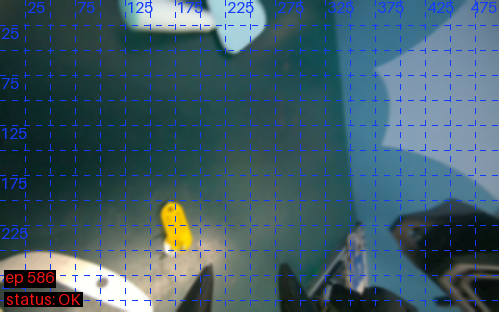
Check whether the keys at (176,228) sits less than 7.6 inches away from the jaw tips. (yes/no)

yes

